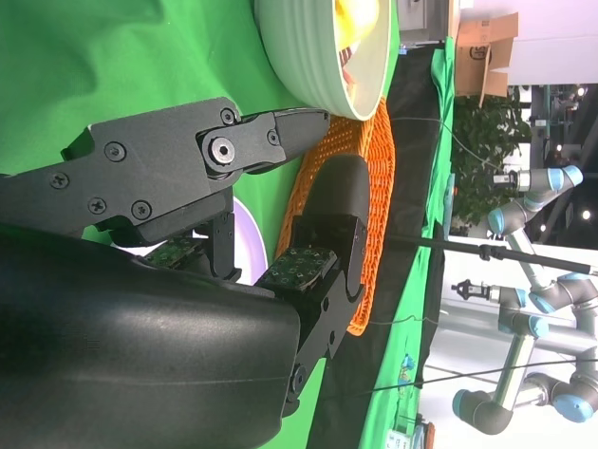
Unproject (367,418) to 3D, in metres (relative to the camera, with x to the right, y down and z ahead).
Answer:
(0.157, 0.441, 0.832)

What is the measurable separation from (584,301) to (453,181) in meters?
0.78

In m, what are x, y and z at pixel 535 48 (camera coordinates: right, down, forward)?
(1.575, -1.169, 2.407)

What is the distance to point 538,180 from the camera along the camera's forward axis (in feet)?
4.10

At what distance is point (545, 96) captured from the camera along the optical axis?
5885 mm

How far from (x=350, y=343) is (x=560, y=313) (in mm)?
1289

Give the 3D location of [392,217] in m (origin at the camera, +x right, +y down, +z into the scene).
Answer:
(0.272, -0.019, 1.072)

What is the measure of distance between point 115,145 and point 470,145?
17.211 feet

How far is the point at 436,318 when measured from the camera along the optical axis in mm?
1352

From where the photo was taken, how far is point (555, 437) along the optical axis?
5.598 feet

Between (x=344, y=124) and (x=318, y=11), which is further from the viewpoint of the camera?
(x=344, y=124)

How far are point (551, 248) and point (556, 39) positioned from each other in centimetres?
139.6

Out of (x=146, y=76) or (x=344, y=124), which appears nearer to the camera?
(x=146, y=76)

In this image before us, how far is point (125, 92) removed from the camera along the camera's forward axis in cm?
22.6

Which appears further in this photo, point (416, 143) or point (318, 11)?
point (416, 143)

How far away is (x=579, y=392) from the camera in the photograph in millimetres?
1428

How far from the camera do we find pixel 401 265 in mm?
998

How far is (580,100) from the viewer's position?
18.868ft

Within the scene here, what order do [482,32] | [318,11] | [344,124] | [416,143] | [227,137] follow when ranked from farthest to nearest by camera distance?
[482,32]
[416,143]
[344,124]
[318,11]
[227,137]

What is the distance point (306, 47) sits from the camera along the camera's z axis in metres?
0.30

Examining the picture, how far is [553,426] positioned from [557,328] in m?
0.52

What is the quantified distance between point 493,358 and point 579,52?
2.05m

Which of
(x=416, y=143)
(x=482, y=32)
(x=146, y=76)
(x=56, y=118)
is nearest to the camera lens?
(x=56, y=118)
